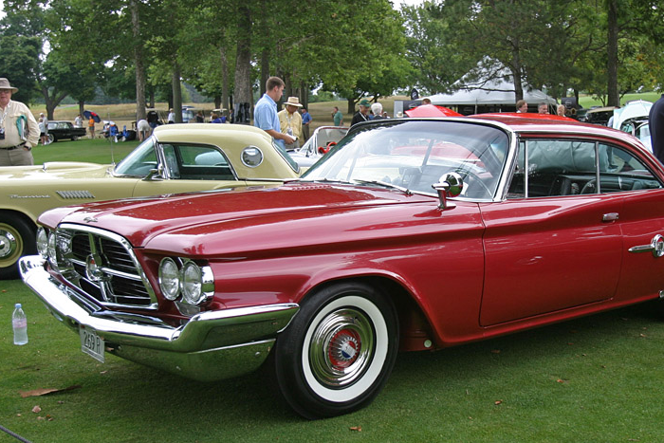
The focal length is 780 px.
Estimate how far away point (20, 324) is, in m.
5.215
